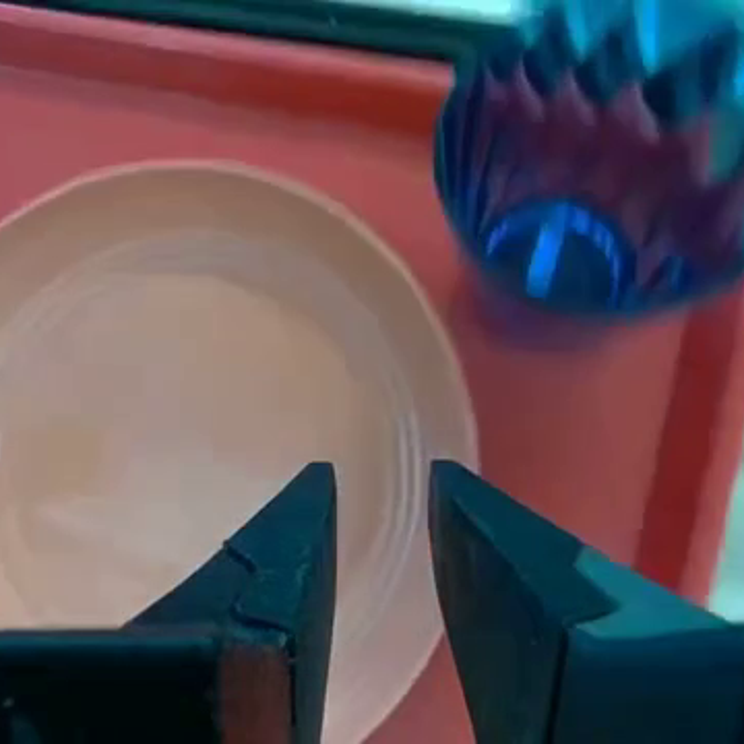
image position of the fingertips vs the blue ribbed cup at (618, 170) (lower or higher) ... Lower
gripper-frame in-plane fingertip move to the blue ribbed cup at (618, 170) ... Right: 9 cm and up: 4 cm
